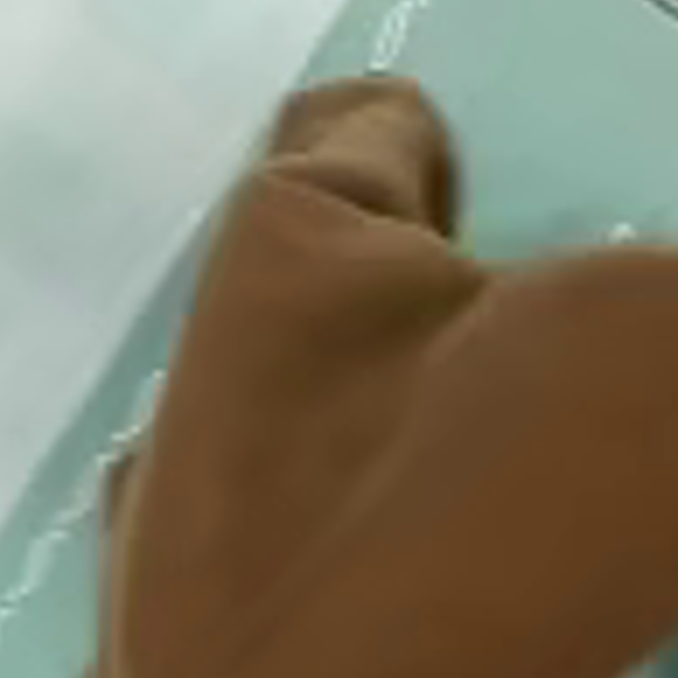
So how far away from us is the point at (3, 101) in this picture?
Roughly 56.5 centimetres
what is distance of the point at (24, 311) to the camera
Roughly 56.2 centimetres
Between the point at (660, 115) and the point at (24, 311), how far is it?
Roughly 22.3 centimetres
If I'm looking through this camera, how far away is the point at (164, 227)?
Roughly 55.1 centimetres
